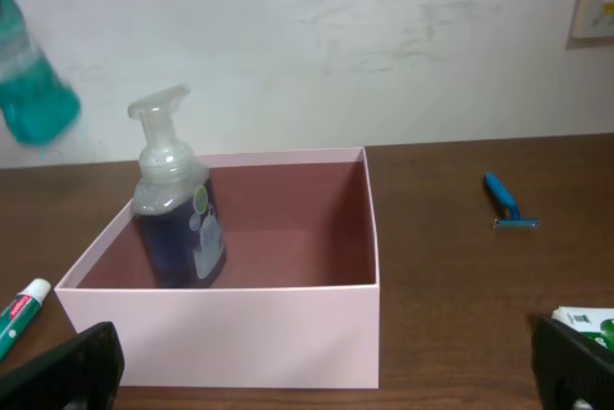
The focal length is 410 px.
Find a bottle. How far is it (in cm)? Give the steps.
Location: (173, 205)
Opposite edges: (133, 200), (210, 182)
Apparent size = √((210 − 133)² + (200 − 182)²) = 79 px
Real size ≈ 6.1 cm
Distance from the camera = focal length × real size / apparent size = 410 × 6.1 / 79 = 31.7 cm
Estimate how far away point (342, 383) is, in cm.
26.3
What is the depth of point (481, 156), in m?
0.569
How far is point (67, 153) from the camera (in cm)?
64.5
